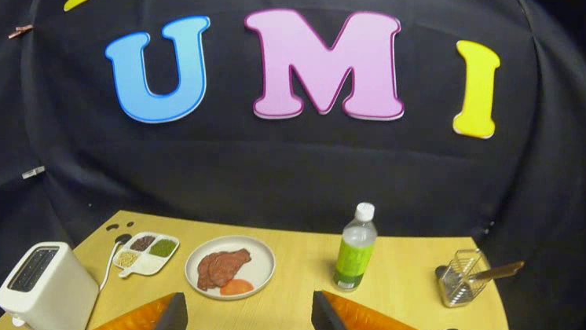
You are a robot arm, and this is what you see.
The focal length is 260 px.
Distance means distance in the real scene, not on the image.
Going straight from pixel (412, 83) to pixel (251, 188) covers 52.2 centimeters.
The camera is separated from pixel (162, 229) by 65.8 centimeters.
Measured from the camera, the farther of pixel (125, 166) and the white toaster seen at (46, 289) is pixel (125, 166).
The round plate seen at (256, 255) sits 55.1 centimeters from the camera.
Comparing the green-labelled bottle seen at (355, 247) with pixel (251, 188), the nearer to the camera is the green-labelled bottle seen at (355, 247).
